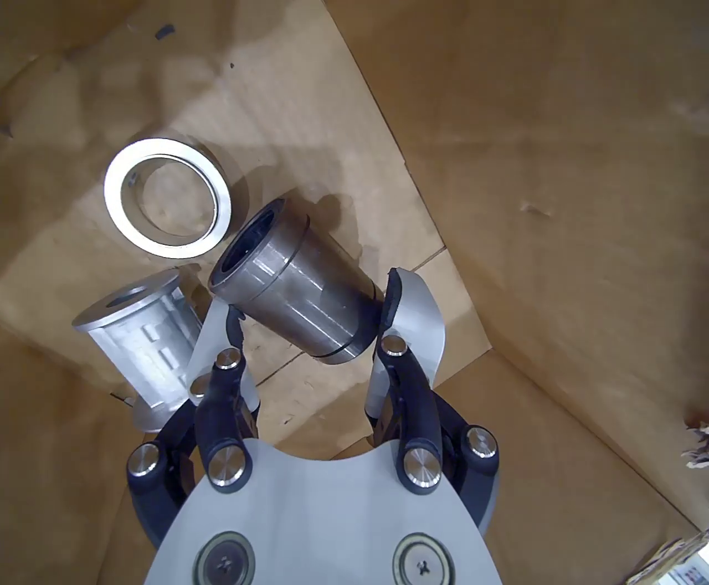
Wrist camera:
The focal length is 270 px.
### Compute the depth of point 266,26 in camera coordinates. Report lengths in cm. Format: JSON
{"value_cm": 10}

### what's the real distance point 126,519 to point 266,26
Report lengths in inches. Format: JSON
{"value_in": 9}

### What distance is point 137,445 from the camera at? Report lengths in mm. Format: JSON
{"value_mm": 154}

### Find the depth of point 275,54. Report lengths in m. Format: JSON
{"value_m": 0.10}

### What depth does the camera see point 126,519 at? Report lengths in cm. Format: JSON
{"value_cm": 12}

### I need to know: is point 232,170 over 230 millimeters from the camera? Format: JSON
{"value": false}

